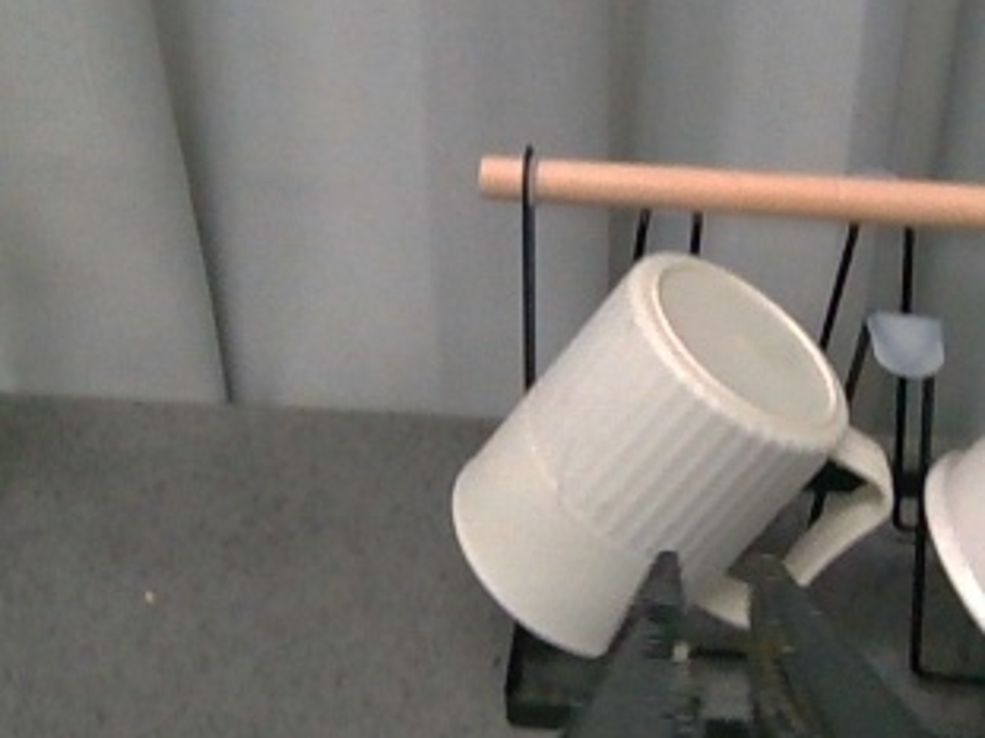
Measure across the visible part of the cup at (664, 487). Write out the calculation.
Real size: about 11.6 cm
Edges: (525, 627), (812, 340)
Size in pixels = sqrt((812 - 525)^2 + (627 - 340)^2) = 406 px
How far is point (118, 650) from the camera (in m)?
0.45
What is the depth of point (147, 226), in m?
0.52
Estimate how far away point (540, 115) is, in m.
0.48
